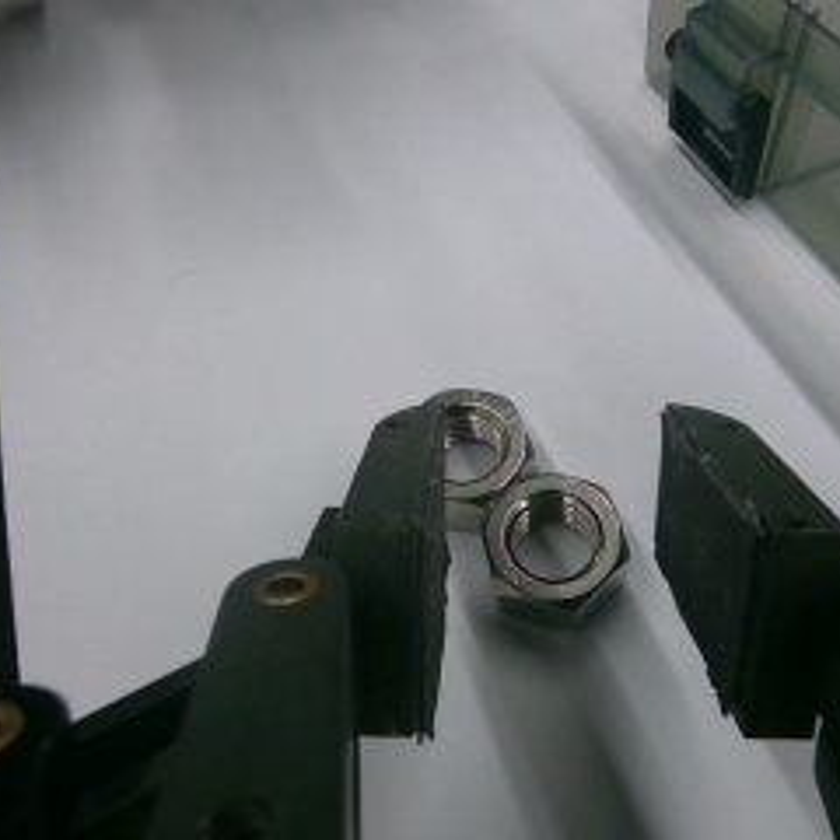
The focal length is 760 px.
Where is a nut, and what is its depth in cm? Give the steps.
Position in the image: (547, 498)
Edges: (490, 566), (622, 533)
Size in pixels = √((622 - 490)² + (566 - 533)²) = 136 px
True size ≈ 1.7 cm
Depth = focal length × true size / size in pixels = 760 × 1.7 / 136 = 9.5 cm
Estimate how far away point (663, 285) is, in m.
0.153
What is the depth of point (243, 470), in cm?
13.9
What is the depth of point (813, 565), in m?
0.068
